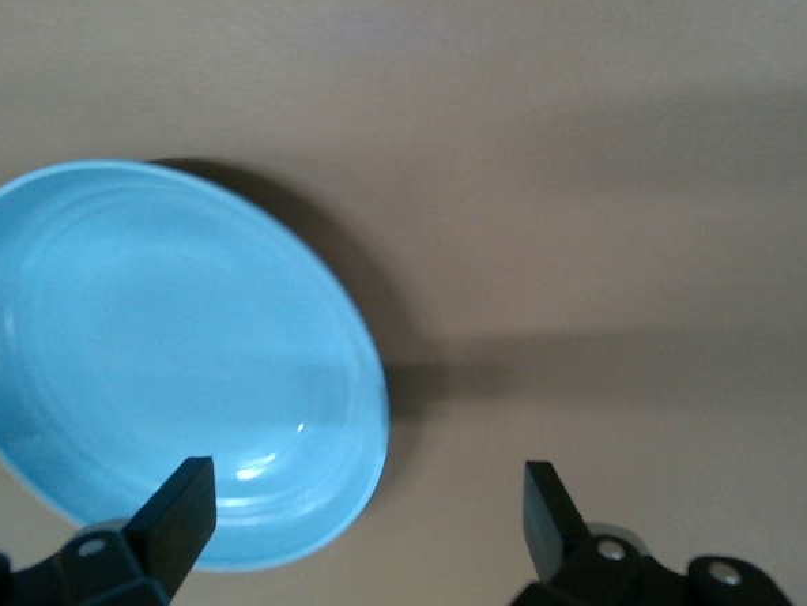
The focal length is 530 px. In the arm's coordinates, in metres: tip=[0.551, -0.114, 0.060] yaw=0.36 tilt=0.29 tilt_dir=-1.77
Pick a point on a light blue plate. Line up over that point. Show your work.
Light blue plate: at (155, 326)
Going straight down, the gripper lands at: (406, 364)
Gap right in the image ≈ -0.111 m
Gap up in the image ≈ 0.015 m
Image right, in the arm's axes = (cos(yaw), sin(yaw)) = (cos(0.36), sin(0.36)) = (0.936, 0.352)
Image up, in the arm's axes = (-sin(yaw), cos(yaw)) = (-0.352, 0.936)
Move = gap right × image right + gap up × image up = -0.111 × (0.936, 0.352) + 0.015 × (-0.352, 0.936) = (-0.109, -0.025) m
New position = tip + move = (0.551, -0.114) + (-0.109, -0.025) = (0.442, -0.139) m
Distance to move = √((-0.109)² + (-0.025)²) = 0.112 m
Lined up already (within 0.02 m)? 0.112 ≥ 0.02, so no
